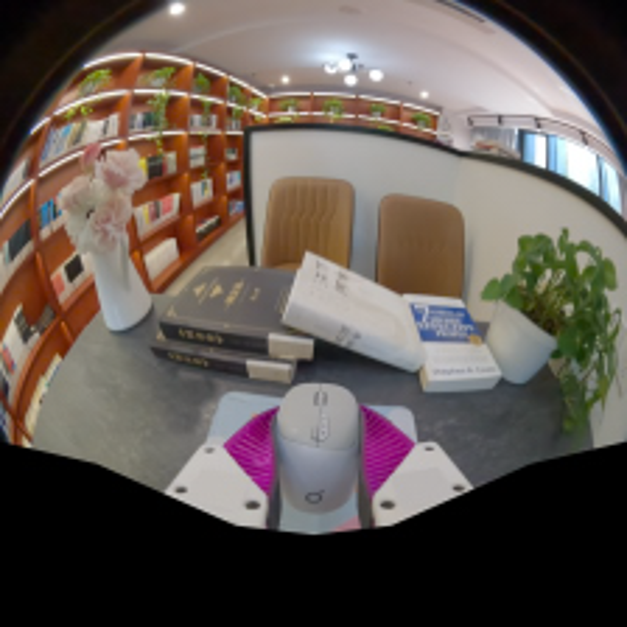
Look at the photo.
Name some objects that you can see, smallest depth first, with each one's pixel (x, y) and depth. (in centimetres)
mouse pad: [233, 410], 28.6 cm
black thick book: [250, 365], 31.6 cm
white thick book: [334, 303], 32.1 cm
white thick book: [457, 356], 32.8 cm
black thick book: [222, 306], 34.9 cm
white flower vase: [124, 298], 36.3 cm
brown leather chair: [421, 242], 86.1 cm
brown leather chair: [303, 214], 110.0 cm
green potted plant: [421, 118], 296.9 cm
green potted plant: [376, 110], 306.9 cm
green potted plant: [334, 107], 311.7 cm
green potted plant: [289, 104], 312.4 cm

